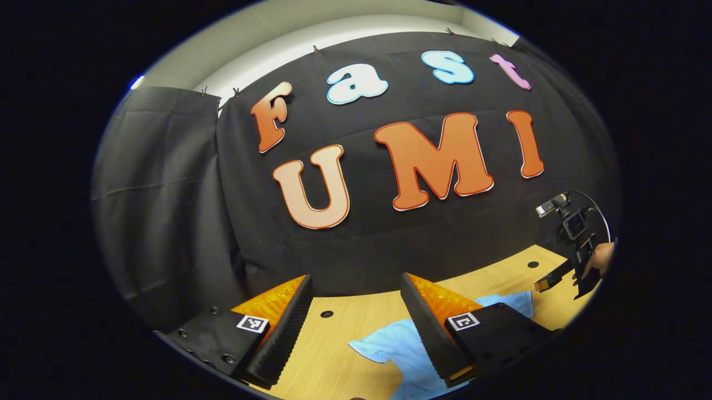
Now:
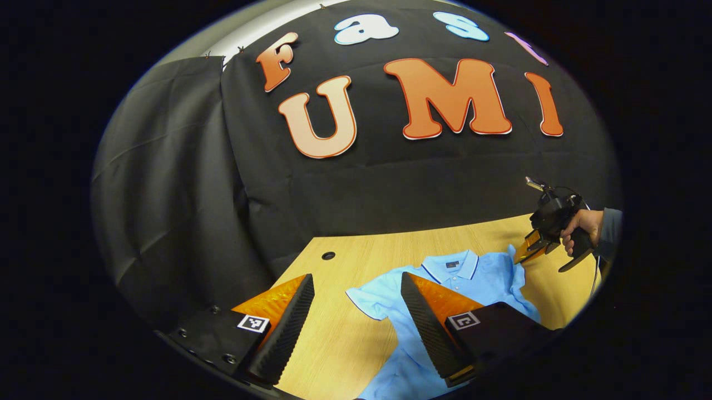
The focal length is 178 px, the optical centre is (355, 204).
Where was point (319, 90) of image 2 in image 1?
[313, 159]
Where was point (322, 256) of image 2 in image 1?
[321, 315]
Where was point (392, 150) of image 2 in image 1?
[382, 221]
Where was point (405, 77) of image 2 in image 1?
[394, 146]
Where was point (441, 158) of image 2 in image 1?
[429, 223]
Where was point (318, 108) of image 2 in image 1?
[312, 178]
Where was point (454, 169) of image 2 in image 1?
[442, 232]
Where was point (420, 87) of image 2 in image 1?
[408, 156]
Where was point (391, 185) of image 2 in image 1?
[384, 251]
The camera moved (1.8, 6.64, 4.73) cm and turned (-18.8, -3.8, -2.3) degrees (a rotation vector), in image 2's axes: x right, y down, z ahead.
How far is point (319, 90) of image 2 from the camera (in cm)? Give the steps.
Same point in image 1: (313, 159)
Lens distortion: too large to triangulate
Depth ≈ 48.7 cm
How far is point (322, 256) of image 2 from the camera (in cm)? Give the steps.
Same point in image 1: (321, 315)
Lens distortion: too large to triangulate
Depth ≈ 64.3 cm
